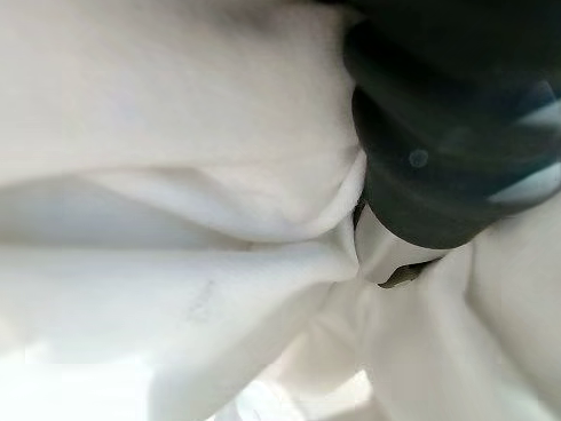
### the camera and the spot at pixel (96, 66) less than 4.5 inches apart? Answer yes or no.
yes

### How far into the scene is the spot at pixel (498, 206), counting from the camera?
2.5 inches

### Estimate how far from the lens the spot at pixel (182, 82) is.
2.6 inches

### Tell me if the spot at pixel (121, 120) is nearer to the camera than 1 inch. Answer yes or no.
no

### At what distance from the camera does the spot at pixel (431, 207) appear?
2.6 inches

### Give me the depth of the spot at pixel (262, 183).
2.8 inches

### Report the depth value at the spot at pixel (180, 73).
2.6 inches

